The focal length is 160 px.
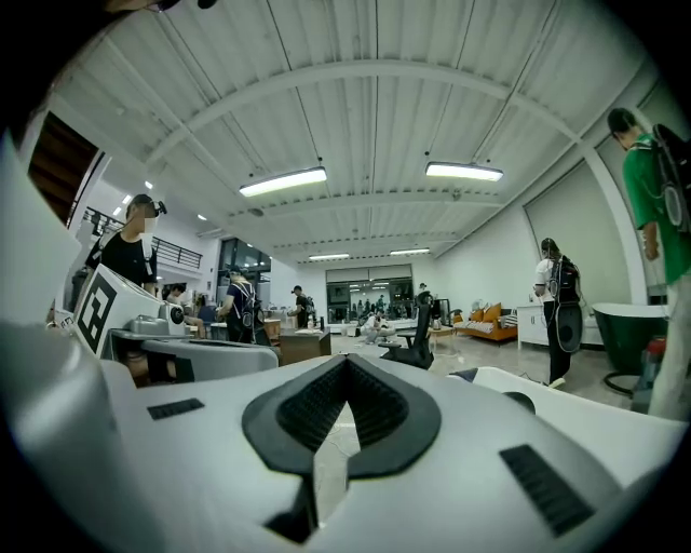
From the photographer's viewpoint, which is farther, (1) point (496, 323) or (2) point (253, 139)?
(1) point (496, 323)

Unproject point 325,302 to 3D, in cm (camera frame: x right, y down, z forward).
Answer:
(-78.9, 94.8, 559.1)

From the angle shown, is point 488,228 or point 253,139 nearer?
point 253,139

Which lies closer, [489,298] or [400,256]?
[489,298]

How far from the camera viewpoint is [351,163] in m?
1.983

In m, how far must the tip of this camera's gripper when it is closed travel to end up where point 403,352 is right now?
1.889

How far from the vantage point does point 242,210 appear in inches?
107.15

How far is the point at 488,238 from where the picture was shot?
320.0 centimetres

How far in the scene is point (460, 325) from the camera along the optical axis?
3.580m

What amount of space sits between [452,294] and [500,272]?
2.162 metres

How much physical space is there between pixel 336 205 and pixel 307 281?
3.609 m

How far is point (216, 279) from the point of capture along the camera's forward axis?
18.466 ft

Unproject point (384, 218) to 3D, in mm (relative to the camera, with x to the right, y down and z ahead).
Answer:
(835, -1300, 3558)

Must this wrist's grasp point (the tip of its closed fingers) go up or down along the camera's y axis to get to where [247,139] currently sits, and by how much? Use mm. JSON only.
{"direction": "up", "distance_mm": 1622}

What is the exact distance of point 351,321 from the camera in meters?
5.456

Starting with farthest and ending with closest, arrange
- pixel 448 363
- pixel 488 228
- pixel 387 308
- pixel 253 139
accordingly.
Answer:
pixel 387 308 > pixel 488 228 > pixel 448 363 > pixel 253 139

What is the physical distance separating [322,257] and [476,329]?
4.547 m

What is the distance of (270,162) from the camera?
1.801m

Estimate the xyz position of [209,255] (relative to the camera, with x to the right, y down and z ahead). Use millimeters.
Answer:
(-5832, -858, 5663)

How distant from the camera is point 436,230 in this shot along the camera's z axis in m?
4.171

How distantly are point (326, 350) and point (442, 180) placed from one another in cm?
332.0

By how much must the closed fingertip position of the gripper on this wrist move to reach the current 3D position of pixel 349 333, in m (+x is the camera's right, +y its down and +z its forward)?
(0.045, 2.020, 5.591)

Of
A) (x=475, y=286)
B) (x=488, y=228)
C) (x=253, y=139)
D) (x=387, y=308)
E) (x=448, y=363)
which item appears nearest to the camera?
(x=253, y=139)

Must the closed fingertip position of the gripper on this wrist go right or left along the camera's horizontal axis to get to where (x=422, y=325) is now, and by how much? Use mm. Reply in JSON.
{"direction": "right", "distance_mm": 763}

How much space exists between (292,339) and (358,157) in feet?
7.950

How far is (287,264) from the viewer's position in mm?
5533

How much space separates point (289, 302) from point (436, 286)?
16.993 ft
